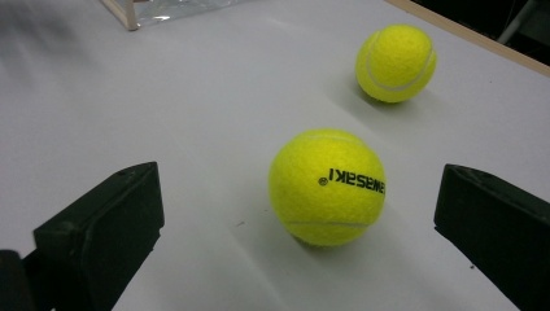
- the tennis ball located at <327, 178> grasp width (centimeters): 6.1
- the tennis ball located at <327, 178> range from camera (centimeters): 13.6
